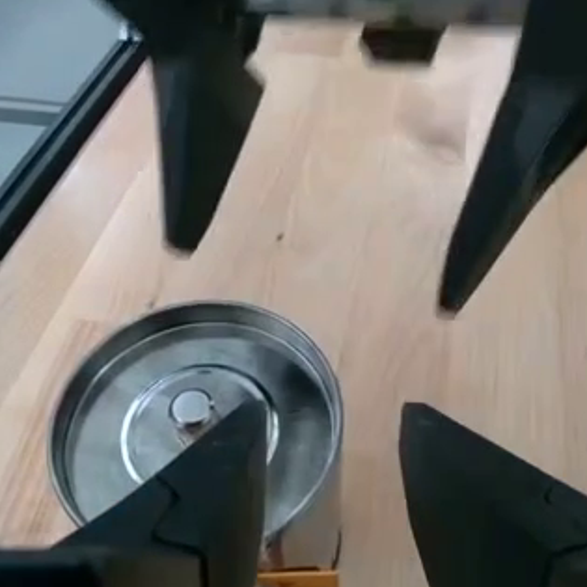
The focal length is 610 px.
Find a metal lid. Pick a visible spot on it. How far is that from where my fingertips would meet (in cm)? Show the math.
Where the fingertips would meet: pixel (343, 429), depth ≈ 10.9 cm
Metal lid: pixel (205, 356), depth ≈ 16.0 cm
Ahead = object depth - fingertip depth = 16.0 - 10.9 = 5.1 cm
Right of the fingertips ≈ -3.1 cm
Down from the fingertips ≈ -1.0 cm
Total distance = √(ahead² + right² + down²) = √(5.1² + (-3.1)² + (-1.0)²) = 6.1 cm
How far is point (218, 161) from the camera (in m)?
0.193
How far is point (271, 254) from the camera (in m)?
0.311
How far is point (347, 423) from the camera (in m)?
0.248
